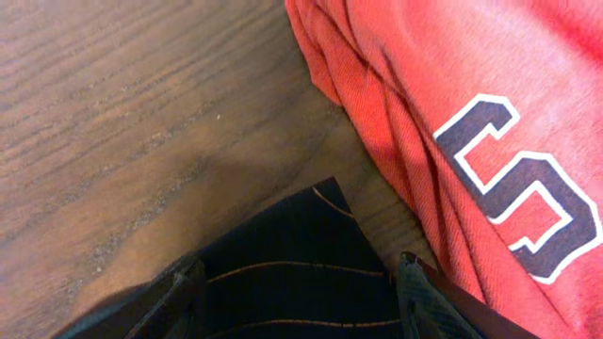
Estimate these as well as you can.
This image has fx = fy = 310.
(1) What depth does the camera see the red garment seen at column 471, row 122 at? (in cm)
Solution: approx. 8.7 cm
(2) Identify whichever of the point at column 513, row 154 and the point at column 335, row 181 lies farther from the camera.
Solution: the point at column 335, row 181
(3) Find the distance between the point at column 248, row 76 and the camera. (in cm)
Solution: approx. 12.6 cm
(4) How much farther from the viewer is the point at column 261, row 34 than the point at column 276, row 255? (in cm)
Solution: approx. 2.5 cm
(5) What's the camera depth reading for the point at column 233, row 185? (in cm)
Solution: approx. 11.4 cm
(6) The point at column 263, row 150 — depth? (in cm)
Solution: approx. 11.7 cm
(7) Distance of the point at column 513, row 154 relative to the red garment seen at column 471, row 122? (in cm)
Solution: approx. 1.4 cm
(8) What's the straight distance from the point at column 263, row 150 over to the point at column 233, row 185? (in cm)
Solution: approx. 1.7 cm
